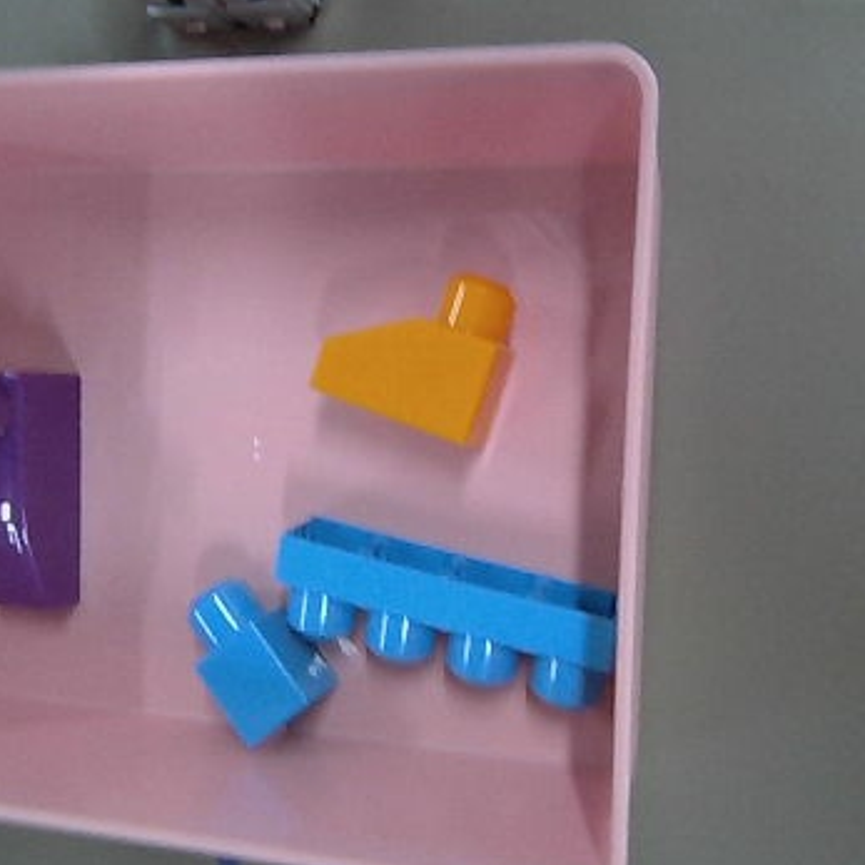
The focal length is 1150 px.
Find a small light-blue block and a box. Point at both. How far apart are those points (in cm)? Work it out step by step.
Small light-blue block: at (262, 674), depth ≈ 42.9 cm
Box: at (158, 230), depth ≈ 46.7 cm
Difference in the image plane ≈ 18.0 cm
Depth difference = 46.7 − 42.9 = 3.8 cm
Total distance = √(difference in the image plane² + depth difference²) = √(18.0² + 3.8²) = 18.4 cm
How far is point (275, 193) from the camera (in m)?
0.45
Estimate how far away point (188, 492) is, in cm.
46.8
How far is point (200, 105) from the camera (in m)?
0.38
